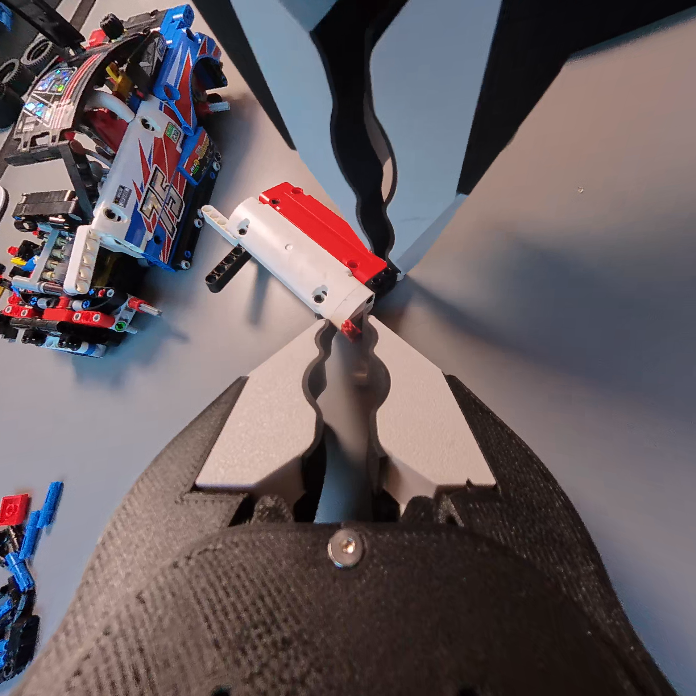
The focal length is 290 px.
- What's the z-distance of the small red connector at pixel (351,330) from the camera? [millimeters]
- I'd estimate 139 mm.
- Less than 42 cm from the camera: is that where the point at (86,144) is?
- Yep.
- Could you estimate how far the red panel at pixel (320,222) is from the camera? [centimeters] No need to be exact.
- About 16 cm.
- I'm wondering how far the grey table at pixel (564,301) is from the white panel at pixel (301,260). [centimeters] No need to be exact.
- roughly 13 cm
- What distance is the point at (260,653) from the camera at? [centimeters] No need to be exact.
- Its depth is about 4 cm.
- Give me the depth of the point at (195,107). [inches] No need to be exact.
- About 8 in from the camera.
